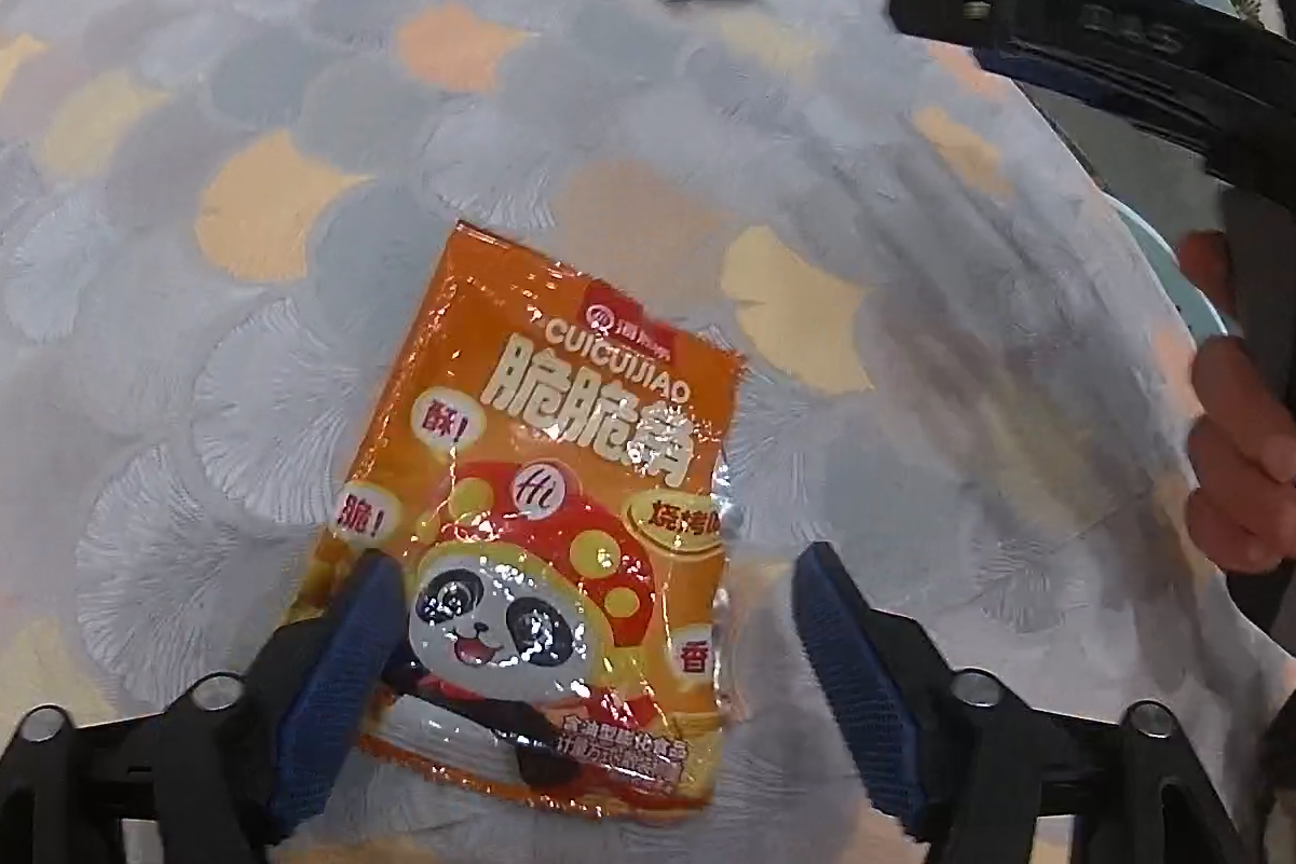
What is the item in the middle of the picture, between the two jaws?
an orange snack bag

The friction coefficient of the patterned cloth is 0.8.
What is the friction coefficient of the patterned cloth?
0.8

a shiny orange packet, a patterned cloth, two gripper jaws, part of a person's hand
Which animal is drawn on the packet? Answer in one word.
panda

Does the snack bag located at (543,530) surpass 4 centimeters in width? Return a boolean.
true

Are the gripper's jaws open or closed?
open

